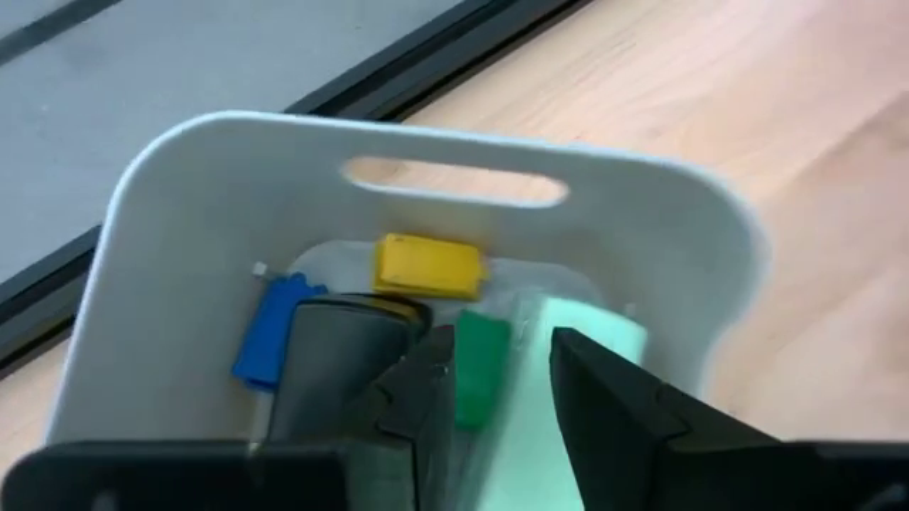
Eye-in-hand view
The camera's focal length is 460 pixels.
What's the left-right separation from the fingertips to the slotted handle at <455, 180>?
left: 0.012 metres
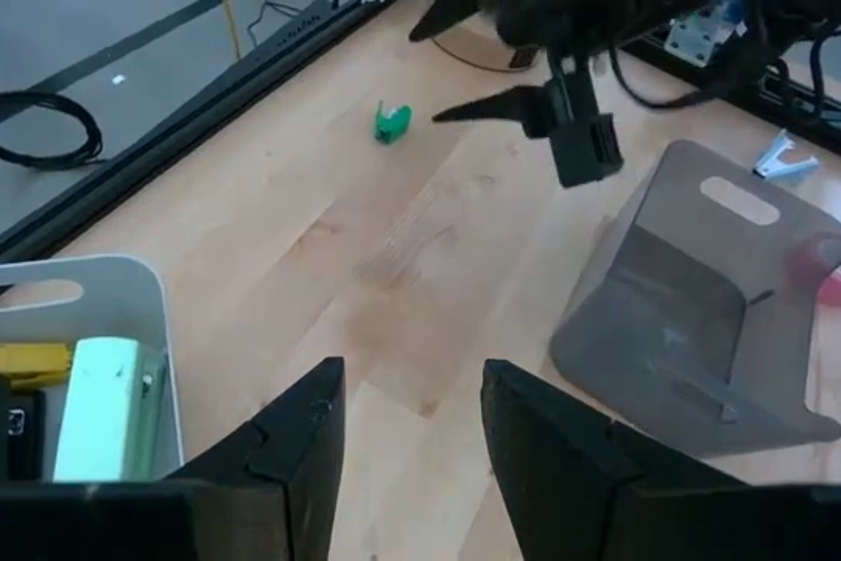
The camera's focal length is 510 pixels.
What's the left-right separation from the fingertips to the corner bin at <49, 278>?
left: 0.157 metres
